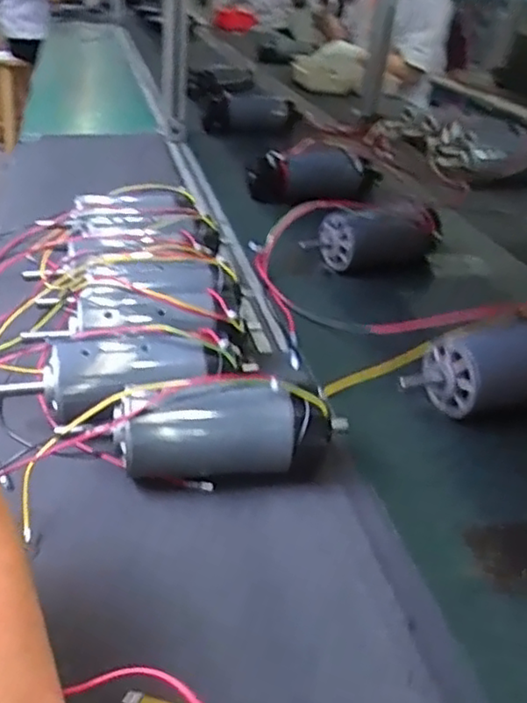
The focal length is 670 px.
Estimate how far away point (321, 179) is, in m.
1.112
